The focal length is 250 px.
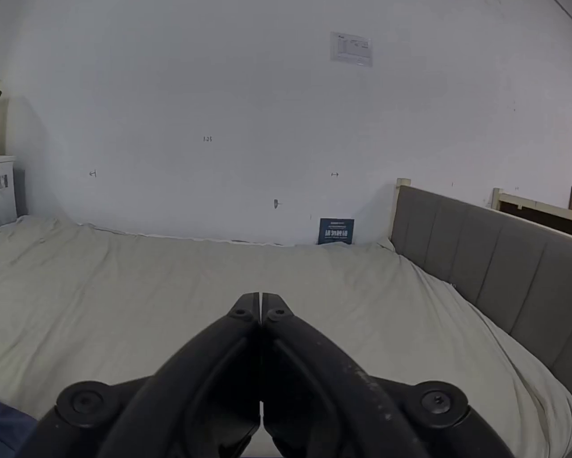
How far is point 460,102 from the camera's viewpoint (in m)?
1.15

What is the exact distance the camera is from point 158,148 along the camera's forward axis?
3.449 feet

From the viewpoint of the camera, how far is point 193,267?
846 mm

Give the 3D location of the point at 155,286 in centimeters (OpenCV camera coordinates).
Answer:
(-38.2, 18.3, 68.3)

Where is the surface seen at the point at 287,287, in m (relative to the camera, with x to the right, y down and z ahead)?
(0.007, 0.185, 0.791)

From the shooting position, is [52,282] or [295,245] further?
[295,245]

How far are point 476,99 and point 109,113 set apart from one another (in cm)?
211.8

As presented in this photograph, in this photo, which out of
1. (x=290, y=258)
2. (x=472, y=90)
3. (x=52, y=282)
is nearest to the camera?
(x=52, y=282)

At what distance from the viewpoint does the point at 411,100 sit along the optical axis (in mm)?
1115

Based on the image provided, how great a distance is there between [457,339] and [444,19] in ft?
5.48

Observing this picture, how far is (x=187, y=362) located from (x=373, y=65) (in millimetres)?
1377

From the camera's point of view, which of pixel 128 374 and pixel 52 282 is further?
pixel 52 282

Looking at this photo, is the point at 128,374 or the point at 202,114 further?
the point at 202,114

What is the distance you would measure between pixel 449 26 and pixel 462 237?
4.389ft

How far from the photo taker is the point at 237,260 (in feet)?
3.14

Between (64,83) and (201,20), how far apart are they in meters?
0.86

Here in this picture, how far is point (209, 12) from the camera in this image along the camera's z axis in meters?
0.87

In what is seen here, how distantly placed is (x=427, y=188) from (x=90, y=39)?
6.723ft

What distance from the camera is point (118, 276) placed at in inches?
26.62

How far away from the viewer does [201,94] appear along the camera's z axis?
3.290ft

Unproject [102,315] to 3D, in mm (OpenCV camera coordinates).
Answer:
(-440, 234, 499)

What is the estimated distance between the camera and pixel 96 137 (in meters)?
0.99

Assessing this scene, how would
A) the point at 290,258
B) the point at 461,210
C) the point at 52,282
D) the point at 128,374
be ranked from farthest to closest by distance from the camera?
1. the point at 290,258
2. the point at 461,210
3. the point at 52,282
4. the point at 128,374
